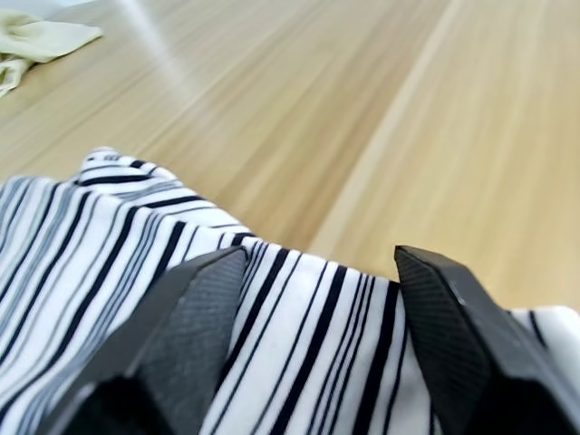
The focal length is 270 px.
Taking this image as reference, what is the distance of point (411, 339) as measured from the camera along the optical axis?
8.5 centimetres

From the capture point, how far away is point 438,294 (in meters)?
0.067

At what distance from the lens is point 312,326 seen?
0.306 ft

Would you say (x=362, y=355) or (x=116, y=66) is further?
(x=116, y=66)

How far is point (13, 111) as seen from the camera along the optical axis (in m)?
0.273

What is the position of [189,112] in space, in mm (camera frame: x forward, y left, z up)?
(208, 80, 91)

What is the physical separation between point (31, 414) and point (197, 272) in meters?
0.095

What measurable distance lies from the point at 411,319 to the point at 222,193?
0.112 metres

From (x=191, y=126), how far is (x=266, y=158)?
2.91 inches

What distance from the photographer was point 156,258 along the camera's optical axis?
116 mm

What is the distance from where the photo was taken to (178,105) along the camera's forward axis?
217 mm

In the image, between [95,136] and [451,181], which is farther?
[95,136]

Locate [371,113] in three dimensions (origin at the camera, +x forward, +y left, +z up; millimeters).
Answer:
(170, -46, 74)

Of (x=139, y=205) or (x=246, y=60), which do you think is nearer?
(x=139, y=205)

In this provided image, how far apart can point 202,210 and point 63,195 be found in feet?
0.239

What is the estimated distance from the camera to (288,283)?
0.102 m

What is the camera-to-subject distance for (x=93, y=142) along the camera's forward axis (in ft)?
0.686
